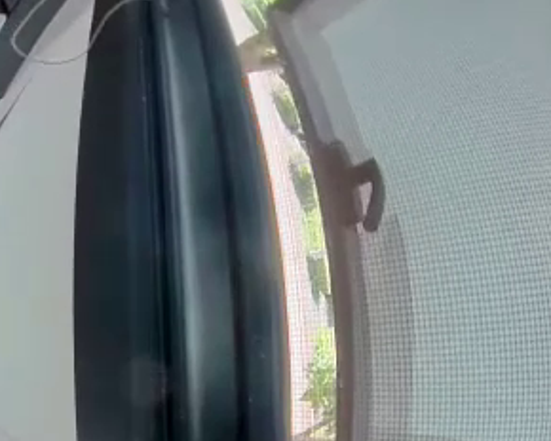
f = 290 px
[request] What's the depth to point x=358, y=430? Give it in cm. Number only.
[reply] 31.3
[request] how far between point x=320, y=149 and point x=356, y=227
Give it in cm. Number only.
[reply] 11.7
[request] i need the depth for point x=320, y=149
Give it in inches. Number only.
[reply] 17.2
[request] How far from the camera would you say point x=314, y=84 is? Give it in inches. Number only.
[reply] 19.2
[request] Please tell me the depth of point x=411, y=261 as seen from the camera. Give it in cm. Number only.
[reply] 36.9
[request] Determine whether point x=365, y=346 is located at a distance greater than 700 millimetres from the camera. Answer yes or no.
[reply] No
